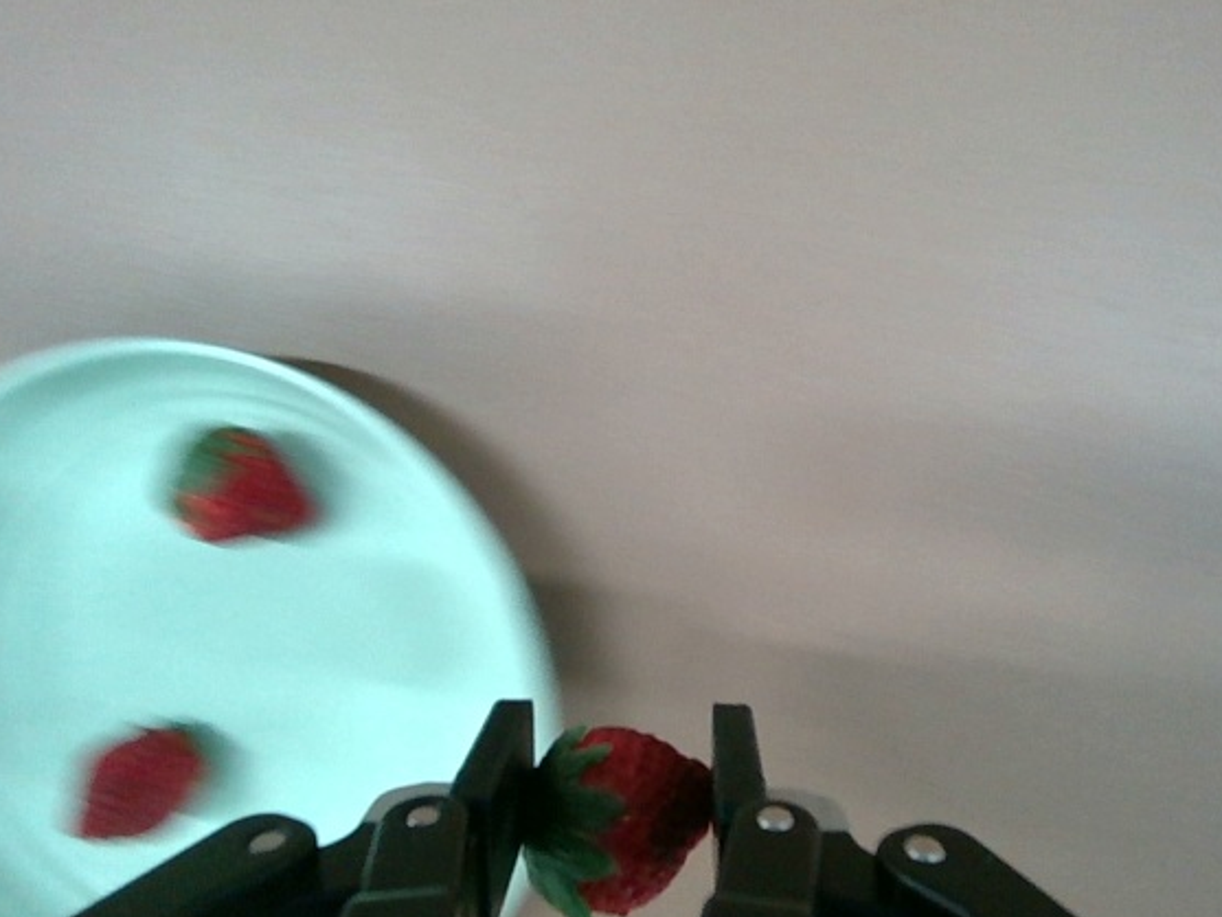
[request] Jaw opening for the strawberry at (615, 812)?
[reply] about 29 mm
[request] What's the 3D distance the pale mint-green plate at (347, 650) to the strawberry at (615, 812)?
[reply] about 132 mm
